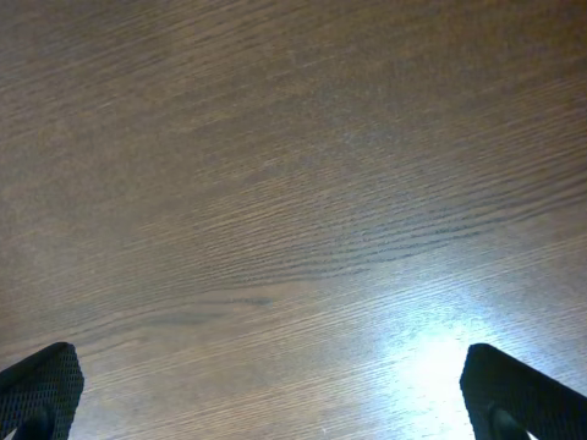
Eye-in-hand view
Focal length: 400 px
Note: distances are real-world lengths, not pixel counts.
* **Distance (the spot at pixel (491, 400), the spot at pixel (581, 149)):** 0.261 m
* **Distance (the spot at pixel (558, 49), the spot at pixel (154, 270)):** 0.311 m
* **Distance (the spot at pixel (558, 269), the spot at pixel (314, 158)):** 0.193 m
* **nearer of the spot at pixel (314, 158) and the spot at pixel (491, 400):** the spot at pixel (491, 400)
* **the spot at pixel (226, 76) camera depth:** 0.261 m
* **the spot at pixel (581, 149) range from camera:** 0.278 m
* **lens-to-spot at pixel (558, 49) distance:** 0.265 m
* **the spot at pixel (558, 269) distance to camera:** 0.294 m
